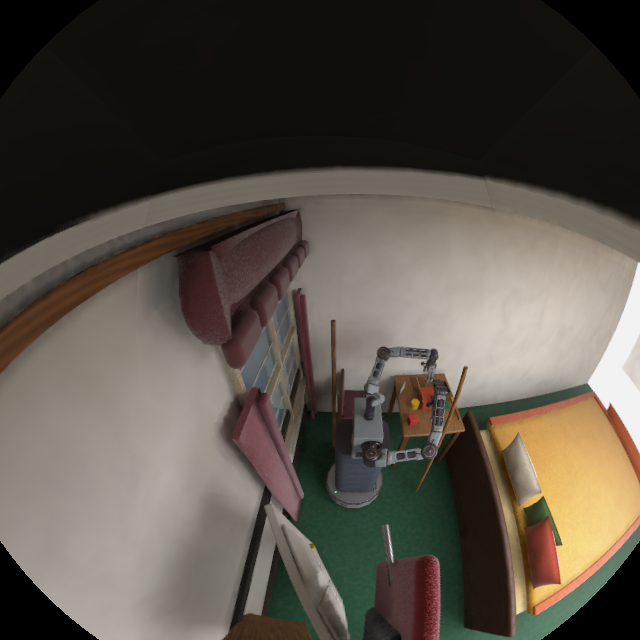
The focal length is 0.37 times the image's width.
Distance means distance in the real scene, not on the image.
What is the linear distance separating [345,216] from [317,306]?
2.958 feet

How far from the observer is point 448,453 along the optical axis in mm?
2196

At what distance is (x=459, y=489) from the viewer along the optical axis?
168.8 centimetres

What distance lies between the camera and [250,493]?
3.855 ft

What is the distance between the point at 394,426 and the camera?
2801mm

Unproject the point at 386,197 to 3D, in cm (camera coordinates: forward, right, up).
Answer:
(169.5, 54.7, 100.7)

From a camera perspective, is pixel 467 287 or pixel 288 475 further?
pixel 467 287

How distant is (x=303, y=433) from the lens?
9.260 feet

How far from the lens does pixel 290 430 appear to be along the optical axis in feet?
6.745

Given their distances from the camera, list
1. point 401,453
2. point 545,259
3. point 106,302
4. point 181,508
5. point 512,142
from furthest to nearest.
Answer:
point 545,259
point 401,453
point 181,508
point 106,302
point 512,142

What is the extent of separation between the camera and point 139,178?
0.775 ft

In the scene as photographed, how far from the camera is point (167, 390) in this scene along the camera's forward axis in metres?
0.641

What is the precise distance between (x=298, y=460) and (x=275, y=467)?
143.9 centimetres

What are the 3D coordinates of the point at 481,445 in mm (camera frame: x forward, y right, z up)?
(1557, 1465, -1138)

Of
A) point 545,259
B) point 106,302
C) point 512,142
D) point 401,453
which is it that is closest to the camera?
point 512,142

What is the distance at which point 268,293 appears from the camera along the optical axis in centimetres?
101.6

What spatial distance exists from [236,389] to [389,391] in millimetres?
2206

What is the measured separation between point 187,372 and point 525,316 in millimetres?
3204

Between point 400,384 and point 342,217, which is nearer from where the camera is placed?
point 342,217

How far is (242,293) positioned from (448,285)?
1918 millimetres

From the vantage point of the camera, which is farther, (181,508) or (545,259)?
(545,259)

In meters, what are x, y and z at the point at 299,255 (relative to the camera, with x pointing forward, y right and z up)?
(1.612, -0.145, 0.456)

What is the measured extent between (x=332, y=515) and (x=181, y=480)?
78.91 inches
